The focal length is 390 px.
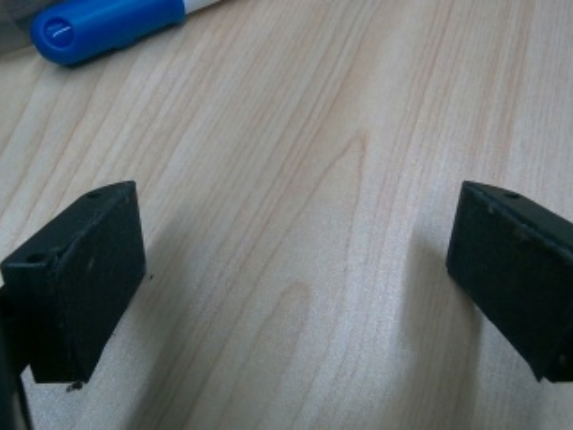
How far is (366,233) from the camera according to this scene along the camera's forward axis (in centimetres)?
10.6

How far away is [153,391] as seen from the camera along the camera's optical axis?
8.7cm

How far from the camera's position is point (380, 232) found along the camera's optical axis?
0.106 m

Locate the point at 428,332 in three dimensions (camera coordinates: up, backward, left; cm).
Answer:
(-2.9, -9.6, -3.5)

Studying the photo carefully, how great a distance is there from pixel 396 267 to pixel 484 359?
2.9cm

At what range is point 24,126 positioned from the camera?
11.4 centimetres

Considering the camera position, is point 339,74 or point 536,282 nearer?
point 536,282

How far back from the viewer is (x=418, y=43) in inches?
5.26

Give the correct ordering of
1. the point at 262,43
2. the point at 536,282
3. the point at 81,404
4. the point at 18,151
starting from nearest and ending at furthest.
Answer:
the point at 536,282 → the point at 81,404 → the point at 18,151 → the point at 262,43

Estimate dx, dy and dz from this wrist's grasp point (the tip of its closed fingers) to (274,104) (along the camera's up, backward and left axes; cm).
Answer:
(3.6, -0.9, 0.8)

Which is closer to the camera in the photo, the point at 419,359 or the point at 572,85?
the point at 419,359

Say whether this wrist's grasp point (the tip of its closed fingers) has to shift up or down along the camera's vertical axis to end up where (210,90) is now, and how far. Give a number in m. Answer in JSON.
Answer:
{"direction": "up", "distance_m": 0.041}

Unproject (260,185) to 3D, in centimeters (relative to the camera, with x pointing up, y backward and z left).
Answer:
(0.8, -11.0, 0.7)

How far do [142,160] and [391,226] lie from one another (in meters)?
0.073

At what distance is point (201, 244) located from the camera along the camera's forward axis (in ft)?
0.334

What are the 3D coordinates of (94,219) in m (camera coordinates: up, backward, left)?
(-0.001, -0.064, 0.032)

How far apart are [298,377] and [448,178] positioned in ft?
0.227

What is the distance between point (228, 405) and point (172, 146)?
7.2 centimetres

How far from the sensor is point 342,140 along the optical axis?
11.7cm

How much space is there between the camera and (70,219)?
0.063 metres

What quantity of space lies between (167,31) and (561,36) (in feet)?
0.446

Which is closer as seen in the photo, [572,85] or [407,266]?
[407,266]

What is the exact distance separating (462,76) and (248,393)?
0.380 feet

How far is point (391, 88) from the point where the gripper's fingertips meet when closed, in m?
0.053

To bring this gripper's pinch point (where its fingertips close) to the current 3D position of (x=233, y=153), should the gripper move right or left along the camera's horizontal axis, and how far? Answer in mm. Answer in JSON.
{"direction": "left", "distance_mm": 20}

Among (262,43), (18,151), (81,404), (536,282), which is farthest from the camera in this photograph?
(262,43)

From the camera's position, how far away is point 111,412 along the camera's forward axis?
0.279ft
